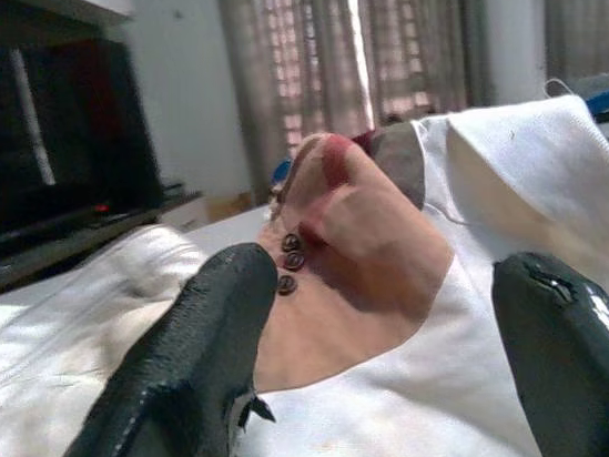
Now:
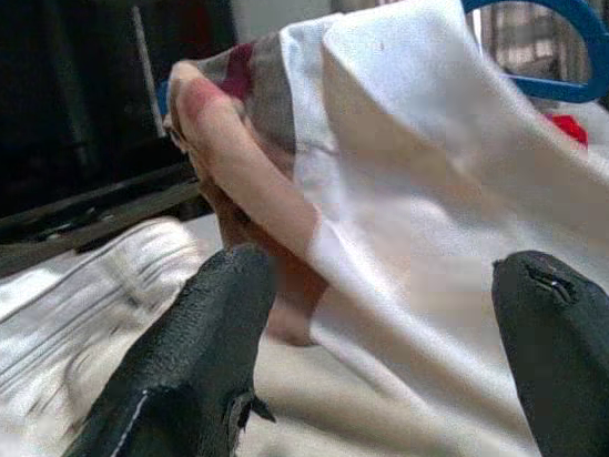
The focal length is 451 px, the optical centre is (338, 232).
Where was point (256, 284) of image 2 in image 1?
on the gripper
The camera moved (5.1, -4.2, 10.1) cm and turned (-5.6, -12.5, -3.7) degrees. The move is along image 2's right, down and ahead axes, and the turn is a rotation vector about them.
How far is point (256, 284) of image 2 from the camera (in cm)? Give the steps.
Match in image 1: it moves with the camera, so can't triangulate
Depth ≈ 9.0 cm
